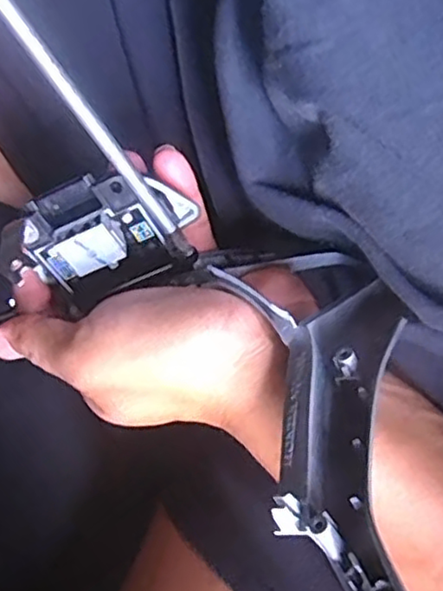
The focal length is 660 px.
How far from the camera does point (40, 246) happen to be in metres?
0.275

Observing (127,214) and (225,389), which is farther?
(127,214)

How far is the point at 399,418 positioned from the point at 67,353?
126 millimetres

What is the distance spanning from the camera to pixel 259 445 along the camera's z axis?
9.33 inches

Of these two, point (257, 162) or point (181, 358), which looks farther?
point (257, 162)

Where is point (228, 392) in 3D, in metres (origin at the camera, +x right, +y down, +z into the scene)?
(0.003, 0.035, 0.235)

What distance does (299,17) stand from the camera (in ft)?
0.788

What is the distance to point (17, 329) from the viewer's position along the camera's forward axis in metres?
0.277

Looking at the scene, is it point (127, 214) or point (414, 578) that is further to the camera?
point (127, 214)

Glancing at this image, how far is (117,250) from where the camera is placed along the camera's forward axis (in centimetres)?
26.9

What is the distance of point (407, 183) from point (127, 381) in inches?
4.88

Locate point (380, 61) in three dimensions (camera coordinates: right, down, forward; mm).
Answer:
(53, -77, 229)

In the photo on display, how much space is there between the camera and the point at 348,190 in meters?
0.258

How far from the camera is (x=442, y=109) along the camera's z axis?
0.222 m

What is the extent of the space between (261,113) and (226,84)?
0.020 m

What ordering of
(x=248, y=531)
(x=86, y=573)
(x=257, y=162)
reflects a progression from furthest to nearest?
(x=86, y=573) > (x=257, y=162) > (x=248, y=531)

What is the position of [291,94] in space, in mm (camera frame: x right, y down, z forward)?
(26, -73, 251)

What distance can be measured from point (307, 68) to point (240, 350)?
10.1 centimetres

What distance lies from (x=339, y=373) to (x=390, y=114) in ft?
0.290

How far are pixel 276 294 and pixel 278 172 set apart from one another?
6.2 cm

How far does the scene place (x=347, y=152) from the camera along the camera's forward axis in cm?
25.0

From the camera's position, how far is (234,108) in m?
0.300

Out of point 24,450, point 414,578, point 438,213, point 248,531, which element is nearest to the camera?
point 414,578
